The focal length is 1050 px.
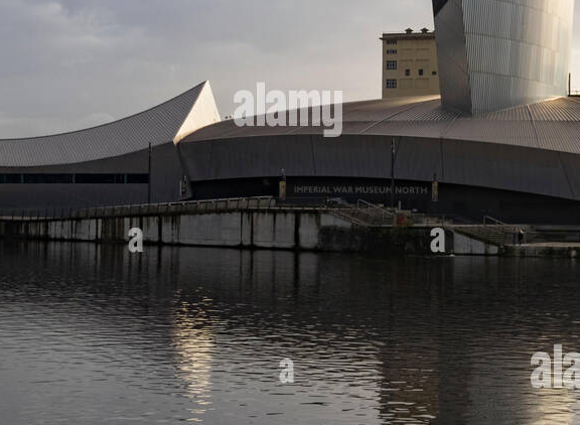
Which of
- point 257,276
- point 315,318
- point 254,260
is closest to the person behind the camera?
point 315,318

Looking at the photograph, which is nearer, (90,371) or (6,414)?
(6,414)

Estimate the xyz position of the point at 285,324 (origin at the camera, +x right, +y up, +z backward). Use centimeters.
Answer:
(-14, -334, -3155)

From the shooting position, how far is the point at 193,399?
1988 centimetres

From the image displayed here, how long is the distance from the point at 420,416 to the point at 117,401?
5.60m

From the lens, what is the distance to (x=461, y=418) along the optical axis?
724 inches

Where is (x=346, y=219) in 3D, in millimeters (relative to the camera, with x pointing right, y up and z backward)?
(3778, -424, -69942)

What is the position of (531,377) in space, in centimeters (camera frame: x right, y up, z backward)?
(513, -350, -2260)

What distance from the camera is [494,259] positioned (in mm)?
61976

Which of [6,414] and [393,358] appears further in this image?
[393,358]

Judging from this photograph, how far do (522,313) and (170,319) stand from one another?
1133 cm

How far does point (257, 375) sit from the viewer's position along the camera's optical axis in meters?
22.7

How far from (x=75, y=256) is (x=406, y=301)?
1343 inches

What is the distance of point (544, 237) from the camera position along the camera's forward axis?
7172 centimetres

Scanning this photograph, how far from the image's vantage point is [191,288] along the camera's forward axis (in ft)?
144

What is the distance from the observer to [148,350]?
2596 centimetres

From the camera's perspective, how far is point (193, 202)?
78.7 m

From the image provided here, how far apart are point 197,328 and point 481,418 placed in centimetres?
1340

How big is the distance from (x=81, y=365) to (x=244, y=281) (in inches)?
945

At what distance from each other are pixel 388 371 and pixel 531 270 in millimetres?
31472

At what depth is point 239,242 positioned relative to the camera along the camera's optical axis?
2966 inches

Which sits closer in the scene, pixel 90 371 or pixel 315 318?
pixel 90 371

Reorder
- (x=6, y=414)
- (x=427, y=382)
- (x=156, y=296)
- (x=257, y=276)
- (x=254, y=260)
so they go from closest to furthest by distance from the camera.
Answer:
(x=6, y=414) → (x=427, y=382) → (x=156, y=296) → (x=257, y=276) → (x=254, y=260)
